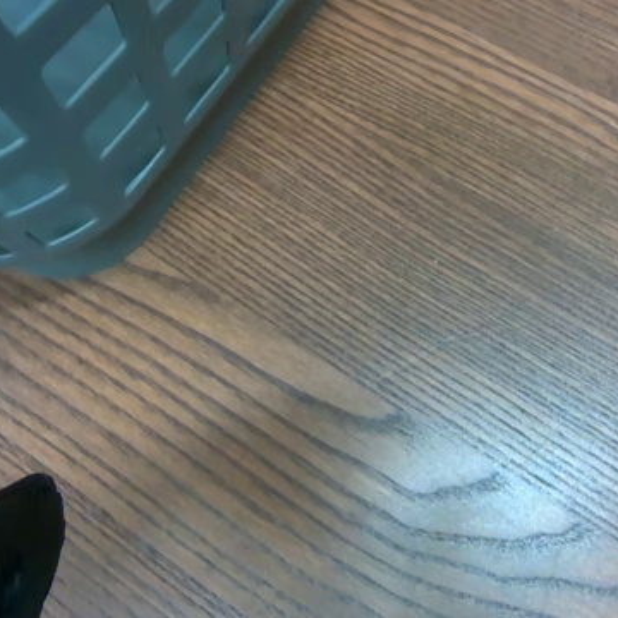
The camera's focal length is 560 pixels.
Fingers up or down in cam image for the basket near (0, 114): Up
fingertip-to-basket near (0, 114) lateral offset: 75 mm left
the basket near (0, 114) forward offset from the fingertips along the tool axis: 56 mm
